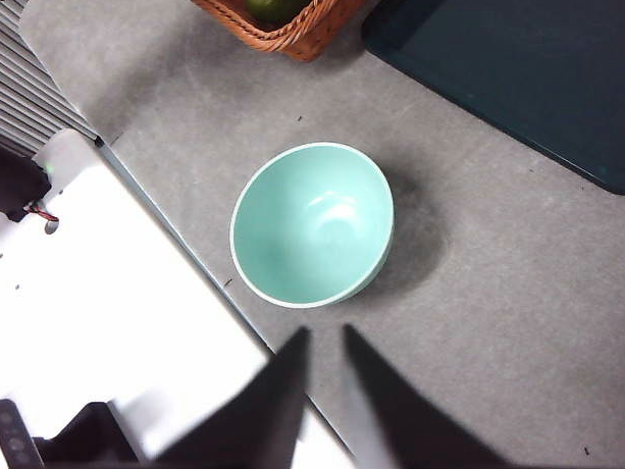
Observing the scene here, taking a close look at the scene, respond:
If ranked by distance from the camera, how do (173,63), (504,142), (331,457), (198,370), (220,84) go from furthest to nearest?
(173,63) > (220,84) > (198,370) > (504,142) > (331,457)

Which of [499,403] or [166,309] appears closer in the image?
[499,403]

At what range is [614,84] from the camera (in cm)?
31.4

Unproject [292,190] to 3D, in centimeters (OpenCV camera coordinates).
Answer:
(-1.6, -3.5, 36.0)

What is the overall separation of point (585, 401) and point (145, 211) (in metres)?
0.387

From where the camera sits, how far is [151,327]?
399 mm

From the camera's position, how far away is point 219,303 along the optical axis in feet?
1.259

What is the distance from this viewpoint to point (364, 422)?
0.299 ft

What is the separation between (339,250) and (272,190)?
0.069 m

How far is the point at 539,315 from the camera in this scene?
29.2 centimetres

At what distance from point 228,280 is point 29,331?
0.219 meters

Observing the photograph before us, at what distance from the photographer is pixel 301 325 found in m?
0.352

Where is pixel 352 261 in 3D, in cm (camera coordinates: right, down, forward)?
(3.0, 2.0, 34.7)

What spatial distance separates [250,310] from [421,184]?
0.168 meters

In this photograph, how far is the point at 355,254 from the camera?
34.8 cm

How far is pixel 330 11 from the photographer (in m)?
0.380

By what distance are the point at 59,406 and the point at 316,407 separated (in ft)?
0.784

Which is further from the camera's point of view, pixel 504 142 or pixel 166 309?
pixel 166 309

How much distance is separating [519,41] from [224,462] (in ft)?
1.244

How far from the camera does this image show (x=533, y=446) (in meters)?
0.272

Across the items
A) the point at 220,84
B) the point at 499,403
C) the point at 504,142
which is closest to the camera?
the point at 499,403

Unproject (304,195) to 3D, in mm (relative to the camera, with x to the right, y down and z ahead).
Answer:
(-6, -31, 366)

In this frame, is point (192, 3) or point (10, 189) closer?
point (10, 189)
